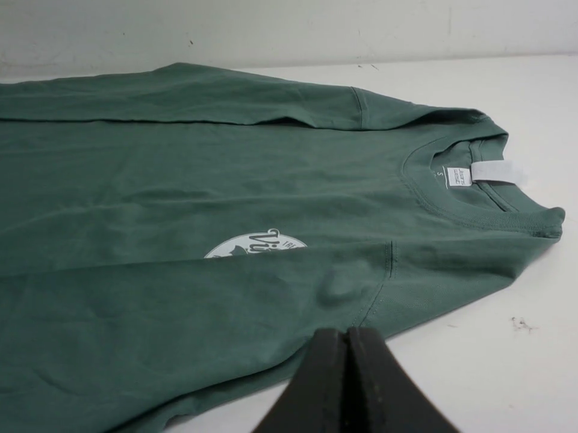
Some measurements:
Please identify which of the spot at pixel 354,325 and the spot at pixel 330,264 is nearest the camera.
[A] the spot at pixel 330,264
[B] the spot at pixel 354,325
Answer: [B] the spot at pixel 354,325
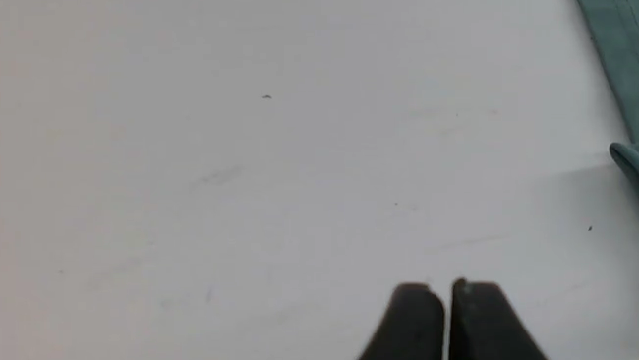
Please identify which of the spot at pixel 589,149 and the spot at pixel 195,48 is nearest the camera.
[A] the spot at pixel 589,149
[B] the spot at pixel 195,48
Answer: [A] the spot at pixel 589,149
